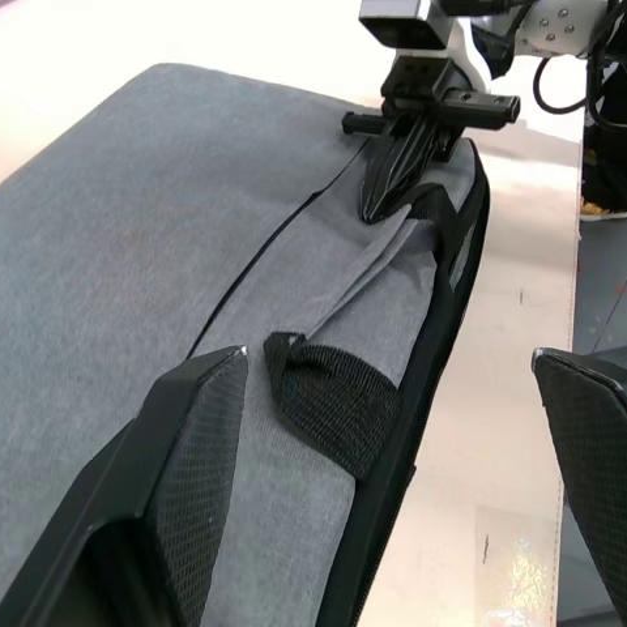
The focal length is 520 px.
the black-trimmed fabric at <341, 404>, width
Roughly is fine.
0.04 m
How far back from the lens is the black-trimmed fabric at <341, 404>? Roughly is fine.
0.21 m
I'm curious how long the black-trimmed fabric at <341, 404> is. Roughly is fine.
0.06 m
